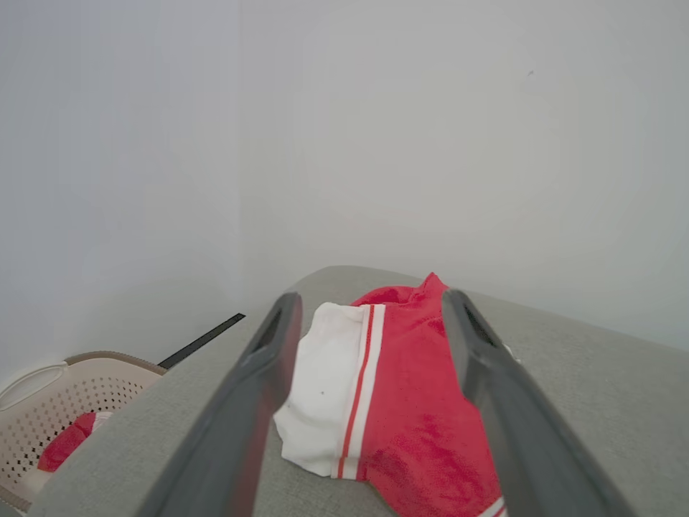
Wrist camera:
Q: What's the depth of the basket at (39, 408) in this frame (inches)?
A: 23.6 in.
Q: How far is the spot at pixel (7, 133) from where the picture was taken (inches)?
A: 18.6 in.
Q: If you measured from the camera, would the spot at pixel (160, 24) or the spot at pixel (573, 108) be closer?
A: The spot at pixel (573, 108).
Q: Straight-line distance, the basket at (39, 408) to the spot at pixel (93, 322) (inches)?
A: 6.1 in.
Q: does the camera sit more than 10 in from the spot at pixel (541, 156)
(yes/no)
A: Yes.
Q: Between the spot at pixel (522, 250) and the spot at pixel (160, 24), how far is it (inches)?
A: 29.4 in.
